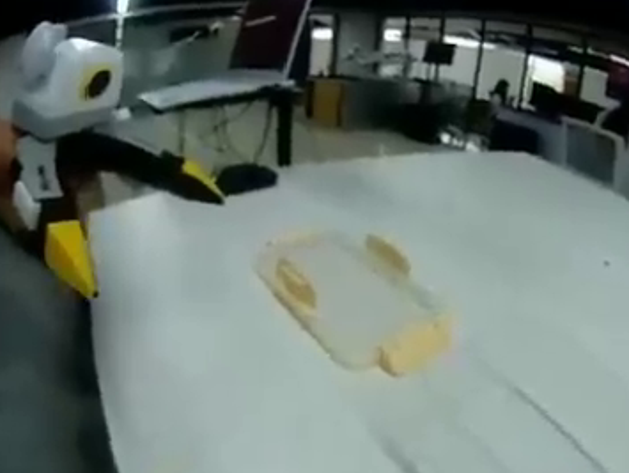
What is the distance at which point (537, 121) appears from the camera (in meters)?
3.562

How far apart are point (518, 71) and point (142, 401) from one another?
199.13 inches

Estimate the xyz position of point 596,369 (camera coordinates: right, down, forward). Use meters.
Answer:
(0.235, 0.100, 0.232)

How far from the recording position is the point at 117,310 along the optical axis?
0.971 ft

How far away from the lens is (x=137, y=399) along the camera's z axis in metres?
0.211

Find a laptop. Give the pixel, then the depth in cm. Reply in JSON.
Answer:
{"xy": [271, 25], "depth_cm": 70.5}

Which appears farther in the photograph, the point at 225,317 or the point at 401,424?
the point at 225,317

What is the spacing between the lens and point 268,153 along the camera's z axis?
1.028 meters

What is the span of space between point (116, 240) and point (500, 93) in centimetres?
486.3

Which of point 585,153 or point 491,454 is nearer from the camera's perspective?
point 491,454

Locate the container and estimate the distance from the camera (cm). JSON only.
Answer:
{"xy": [351, 300], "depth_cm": 31.4}

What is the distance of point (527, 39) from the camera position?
12.268 feet

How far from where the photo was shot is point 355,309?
30.2 cm

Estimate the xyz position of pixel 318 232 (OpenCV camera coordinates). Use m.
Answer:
(0.004, -0.004, 0.432)

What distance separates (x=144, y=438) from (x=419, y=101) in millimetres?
5001

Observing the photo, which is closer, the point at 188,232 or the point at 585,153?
the point at 188,232

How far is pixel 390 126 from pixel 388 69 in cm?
83.4

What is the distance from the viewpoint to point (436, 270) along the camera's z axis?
364mm

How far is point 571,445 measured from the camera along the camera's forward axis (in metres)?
0.171
